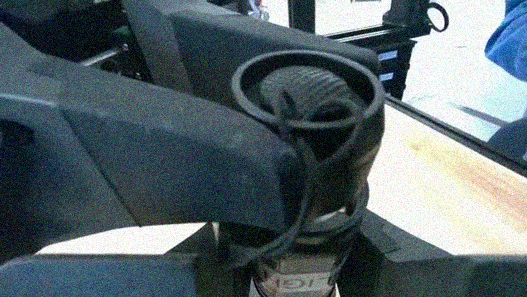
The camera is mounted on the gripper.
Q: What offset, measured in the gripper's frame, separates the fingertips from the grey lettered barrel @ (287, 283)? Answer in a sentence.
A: The move is 0.004 meters left, 0.004 meters down and 0.041 meters back.
